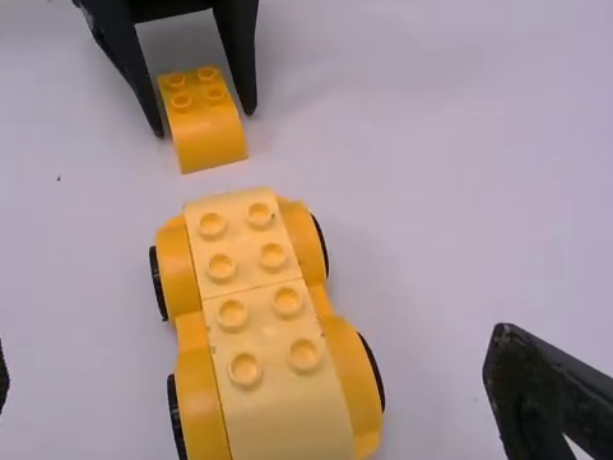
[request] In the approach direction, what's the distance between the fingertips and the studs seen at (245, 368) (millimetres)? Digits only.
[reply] 28
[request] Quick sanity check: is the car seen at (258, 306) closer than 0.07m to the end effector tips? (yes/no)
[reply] yes
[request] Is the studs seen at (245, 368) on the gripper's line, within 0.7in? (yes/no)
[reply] no
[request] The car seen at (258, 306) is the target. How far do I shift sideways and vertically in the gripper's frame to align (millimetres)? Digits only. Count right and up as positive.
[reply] (4, -26)
